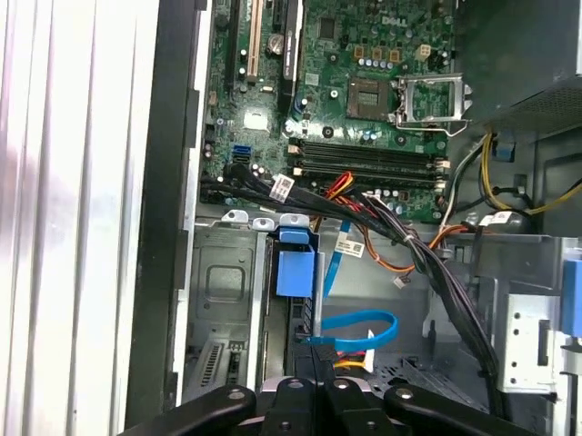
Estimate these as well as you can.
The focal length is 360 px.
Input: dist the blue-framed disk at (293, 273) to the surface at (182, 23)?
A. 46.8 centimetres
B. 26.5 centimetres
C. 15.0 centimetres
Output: C. 15.0 centimetres
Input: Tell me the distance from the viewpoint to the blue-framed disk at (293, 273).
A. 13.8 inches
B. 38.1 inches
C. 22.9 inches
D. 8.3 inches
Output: D. 8.3 inches
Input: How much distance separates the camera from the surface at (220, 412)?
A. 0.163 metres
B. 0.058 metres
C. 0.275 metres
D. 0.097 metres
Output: D. 0.097 metres
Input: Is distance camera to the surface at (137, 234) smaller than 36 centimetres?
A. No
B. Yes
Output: B. Yes
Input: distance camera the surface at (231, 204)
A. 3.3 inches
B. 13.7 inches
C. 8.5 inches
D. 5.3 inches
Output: B. 13.7 inches
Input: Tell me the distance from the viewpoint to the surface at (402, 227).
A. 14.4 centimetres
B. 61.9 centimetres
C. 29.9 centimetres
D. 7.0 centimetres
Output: C. 29.9 centimetres
